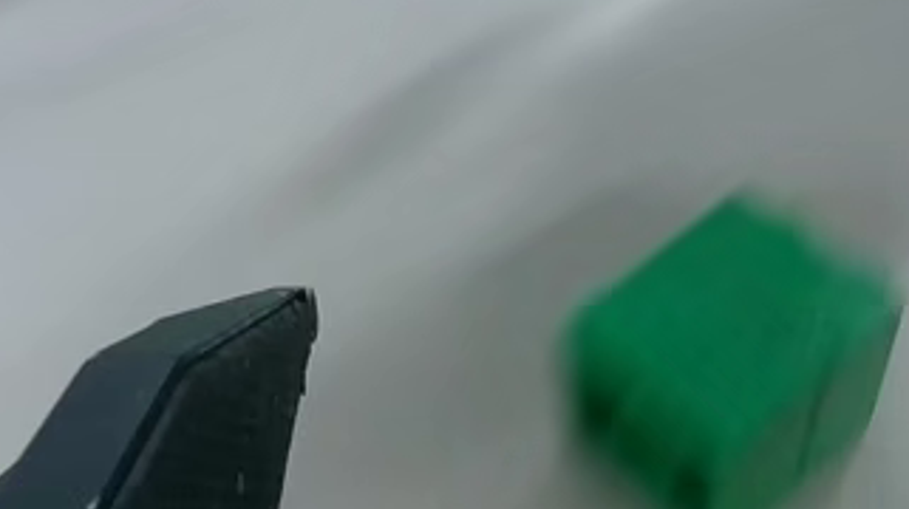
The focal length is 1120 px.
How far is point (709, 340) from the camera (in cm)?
15.8
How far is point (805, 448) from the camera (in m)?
0.162
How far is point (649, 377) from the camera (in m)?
0.156
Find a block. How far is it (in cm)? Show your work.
Pixel: (726, 363)
Edges: (620, 474), (845, 250)
Size in the image = √((845 - 620)² + (474 - 250)²) = 317 px
Actual size ≈ 4.7 cm
Distance = focal length · actual size / size in the image = 1120 · 4.7 / 317 = 16.6 cm
